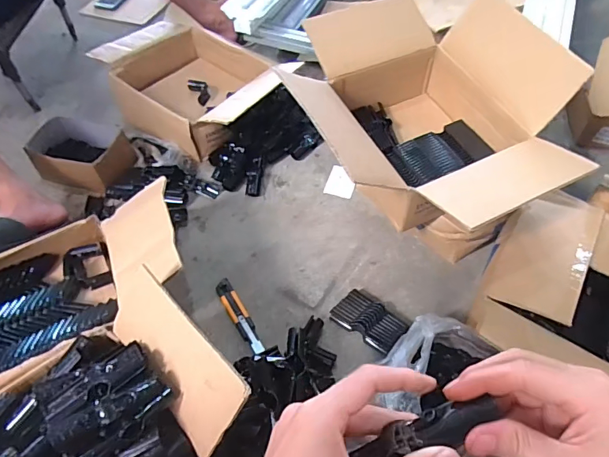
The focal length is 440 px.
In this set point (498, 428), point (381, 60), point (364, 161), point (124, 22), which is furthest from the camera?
point (124, 22)

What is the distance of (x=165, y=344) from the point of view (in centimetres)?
64.7

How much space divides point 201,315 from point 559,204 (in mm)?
733

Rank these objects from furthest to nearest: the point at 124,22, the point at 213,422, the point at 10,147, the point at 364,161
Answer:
1. the point at 124,22
2. the point at 10,147
3. the point at 364,161
4. the point at 213,422

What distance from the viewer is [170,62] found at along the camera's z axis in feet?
4.11

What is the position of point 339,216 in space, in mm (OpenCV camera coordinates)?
(83, -28, 1024)

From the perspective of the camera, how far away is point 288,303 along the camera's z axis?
0.88 meters

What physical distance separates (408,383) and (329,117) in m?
0.55

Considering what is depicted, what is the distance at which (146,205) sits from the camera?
2.709ft

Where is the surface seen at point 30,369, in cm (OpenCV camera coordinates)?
(-41.2, 21.3, 69.0)

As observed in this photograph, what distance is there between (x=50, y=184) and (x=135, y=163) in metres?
0.20

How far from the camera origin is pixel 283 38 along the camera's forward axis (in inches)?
50.19

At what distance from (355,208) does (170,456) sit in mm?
632

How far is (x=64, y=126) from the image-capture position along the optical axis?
3.740 ft

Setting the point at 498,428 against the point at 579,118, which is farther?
the point at 579,118

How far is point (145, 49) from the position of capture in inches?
46.68

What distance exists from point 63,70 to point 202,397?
1215 millimetres

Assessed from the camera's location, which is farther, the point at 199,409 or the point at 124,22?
the point at 124,22

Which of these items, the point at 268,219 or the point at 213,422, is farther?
the point at 268,219

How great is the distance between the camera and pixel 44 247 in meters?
0.89

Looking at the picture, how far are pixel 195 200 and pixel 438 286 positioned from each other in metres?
0.58

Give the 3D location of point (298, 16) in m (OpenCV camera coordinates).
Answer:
(-0.015, -0.639, 1.357)

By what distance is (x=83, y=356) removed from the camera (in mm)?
667
